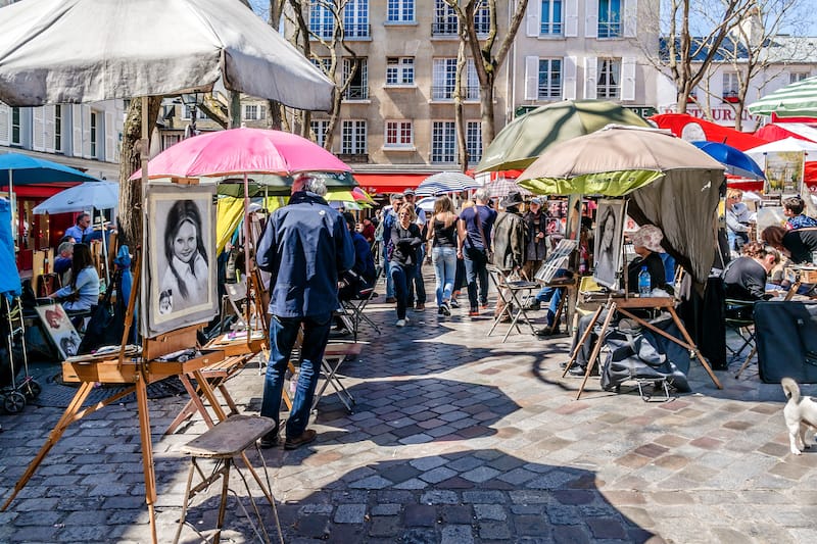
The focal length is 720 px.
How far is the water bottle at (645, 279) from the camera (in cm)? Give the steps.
Edges: (644, 266), (645, 296)
Actual span ≈ 28.9 cm
Span in the image = √((645 - 644)² + (296 - 266)²) = 30 px
Distance = focal length · actual span / span in the image = 720 · 28.9 / 30 = 693.6 cm
